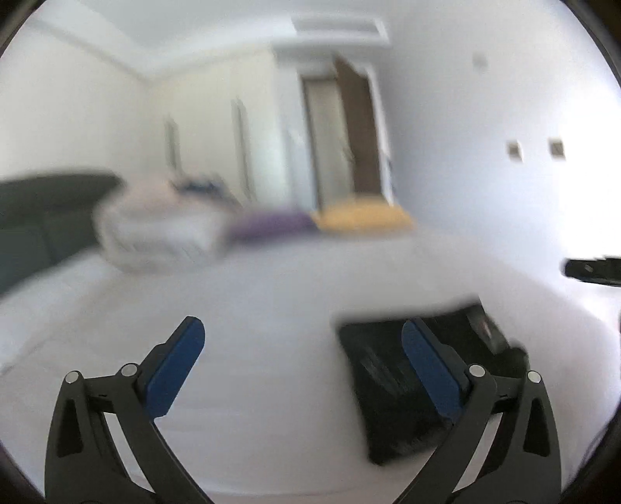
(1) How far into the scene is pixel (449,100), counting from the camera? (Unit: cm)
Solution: 173.2
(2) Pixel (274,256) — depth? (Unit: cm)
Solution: 93.0
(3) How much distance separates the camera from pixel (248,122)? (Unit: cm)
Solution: 260.8
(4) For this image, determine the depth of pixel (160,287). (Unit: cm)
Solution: 72.0
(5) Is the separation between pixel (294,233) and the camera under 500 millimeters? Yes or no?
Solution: no
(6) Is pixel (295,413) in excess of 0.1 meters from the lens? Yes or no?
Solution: yes
